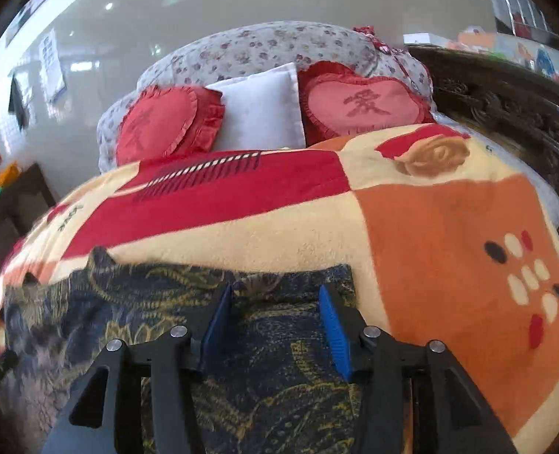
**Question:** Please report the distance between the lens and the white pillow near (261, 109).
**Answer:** 21.1 in

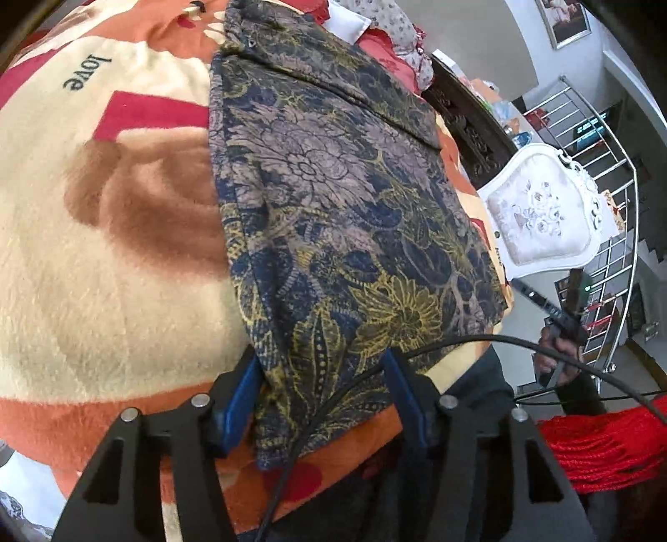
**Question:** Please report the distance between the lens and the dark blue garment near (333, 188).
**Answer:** 7.5 in

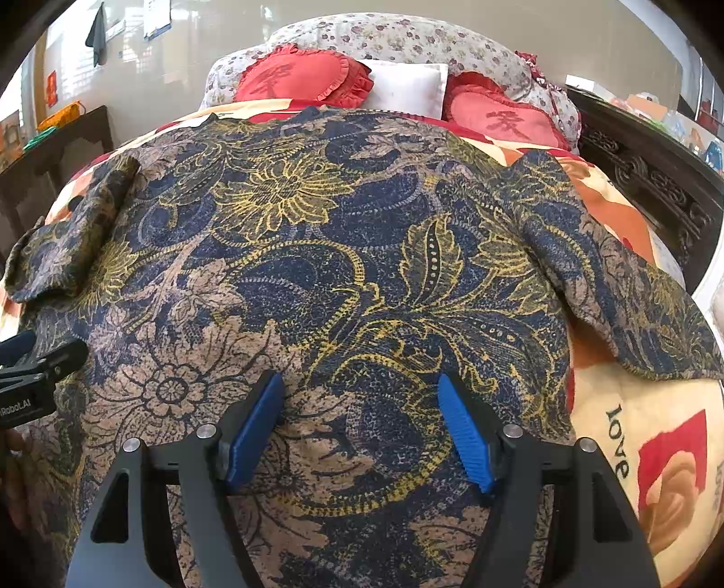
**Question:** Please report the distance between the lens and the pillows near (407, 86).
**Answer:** 22.7 in

